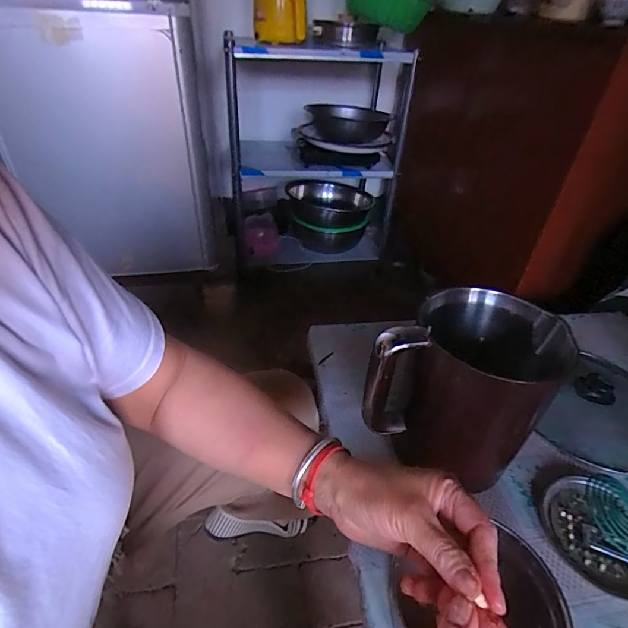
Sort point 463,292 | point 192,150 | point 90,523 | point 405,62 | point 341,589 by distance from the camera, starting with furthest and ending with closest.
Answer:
1. point 405,62
2. point 192,150
3. point 341,589
4. point 463,292
5. point 90,523

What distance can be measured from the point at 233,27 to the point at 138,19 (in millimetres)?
559

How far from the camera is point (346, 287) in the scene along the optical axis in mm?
1636

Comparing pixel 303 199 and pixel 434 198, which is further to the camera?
pixel 434 198

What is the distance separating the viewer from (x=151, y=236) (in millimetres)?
1191

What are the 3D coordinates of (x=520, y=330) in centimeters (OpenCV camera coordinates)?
(26.4, 2.1, 51.9)

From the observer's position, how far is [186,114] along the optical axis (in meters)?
1.023

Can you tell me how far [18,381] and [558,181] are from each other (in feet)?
5.975

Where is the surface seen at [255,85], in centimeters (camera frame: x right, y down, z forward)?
(-21.3, -82.8, 148.1)

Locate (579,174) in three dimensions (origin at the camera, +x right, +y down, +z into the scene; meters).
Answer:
(0.876, -0.460, 1.347)

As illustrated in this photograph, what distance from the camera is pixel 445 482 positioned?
296mm

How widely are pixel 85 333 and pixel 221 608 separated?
2.349 feet

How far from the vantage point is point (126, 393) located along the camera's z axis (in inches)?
13.88

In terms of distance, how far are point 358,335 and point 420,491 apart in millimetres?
467

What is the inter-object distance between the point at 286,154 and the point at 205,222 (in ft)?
1.851

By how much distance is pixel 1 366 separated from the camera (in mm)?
226

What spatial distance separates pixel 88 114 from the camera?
3.278 ft

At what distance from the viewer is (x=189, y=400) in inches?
14.64

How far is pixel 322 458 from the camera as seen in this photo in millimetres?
326

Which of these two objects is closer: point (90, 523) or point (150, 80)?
point (90, 523)

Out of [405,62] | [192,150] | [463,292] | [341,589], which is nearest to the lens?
[463,292]

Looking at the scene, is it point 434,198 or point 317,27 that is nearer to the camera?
point 317,27

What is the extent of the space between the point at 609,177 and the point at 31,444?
5.238 feet
